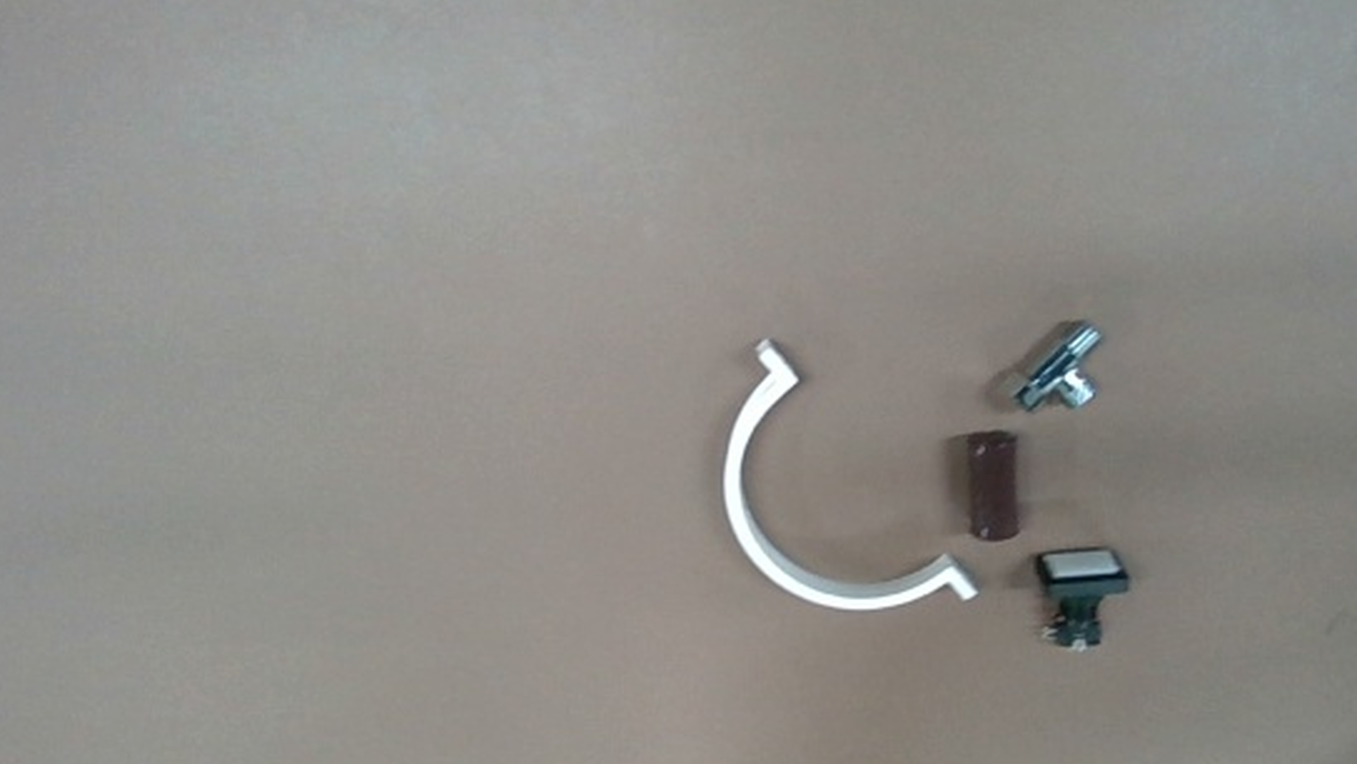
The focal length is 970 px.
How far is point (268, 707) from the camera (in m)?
0.646
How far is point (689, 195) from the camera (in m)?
0.539
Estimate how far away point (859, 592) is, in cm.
59.8
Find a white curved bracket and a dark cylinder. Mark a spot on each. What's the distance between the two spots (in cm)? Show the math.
White curved bracket: at (846, 595), depth ≈ 59.4 cm
Dark cylinder: at (991, 450), depth ≈ 56.2 cm
Gap across the image ≈ 12.0 cm
Depth gap = 59.4 - 56.2 = 3.2 cm
Total distance = sqrt(gap across the image^2 + depth gap^2) = sqrt(12.0^2 + 3.2^2) = 12.4 cm
